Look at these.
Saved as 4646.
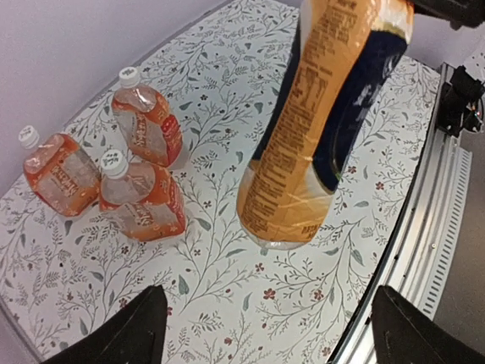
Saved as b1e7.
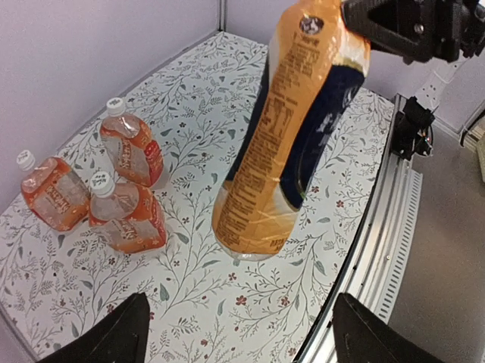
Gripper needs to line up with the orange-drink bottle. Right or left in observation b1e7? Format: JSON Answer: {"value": "left"}
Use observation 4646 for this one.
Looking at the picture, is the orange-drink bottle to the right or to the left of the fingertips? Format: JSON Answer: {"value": "left"}
